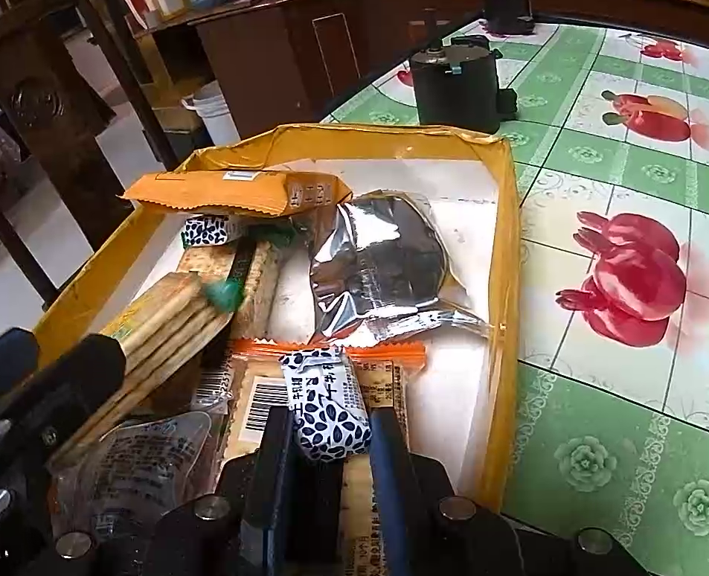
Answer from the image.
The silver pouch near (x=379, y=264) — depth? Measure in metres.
About 0.177 metres
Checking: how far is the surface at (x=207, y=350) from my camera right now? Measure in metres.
About 0.166 metres
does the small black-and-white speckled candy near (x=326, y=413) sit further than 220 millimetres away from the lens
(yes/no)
No
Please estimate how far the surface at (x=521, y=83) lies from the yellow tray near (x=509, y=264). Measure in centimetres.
About 27.3 centimetres
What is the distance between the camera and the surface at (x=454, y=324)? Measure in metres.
About 0.167 metres
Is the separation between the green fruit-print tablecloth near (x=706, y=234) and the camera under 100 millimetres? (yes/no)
No
